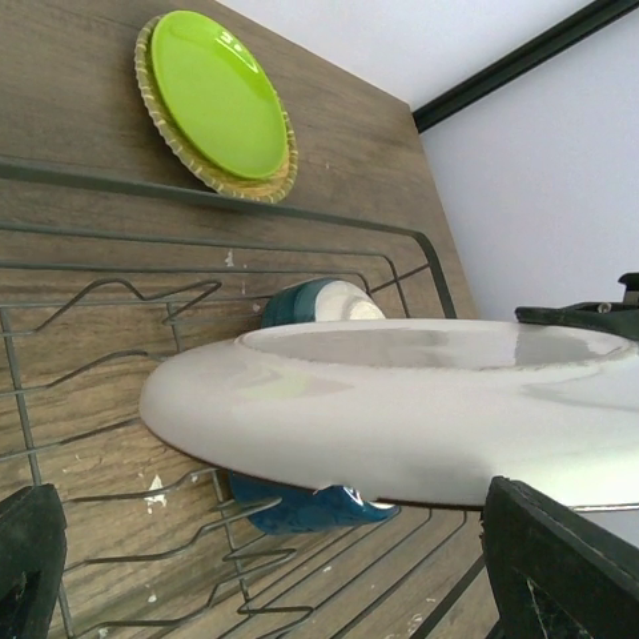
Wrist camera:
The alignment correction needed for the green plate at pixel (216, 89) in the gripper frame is 48 mm to the left and 66 mm up.
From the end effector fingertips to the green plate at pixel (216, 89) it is 436 mm.
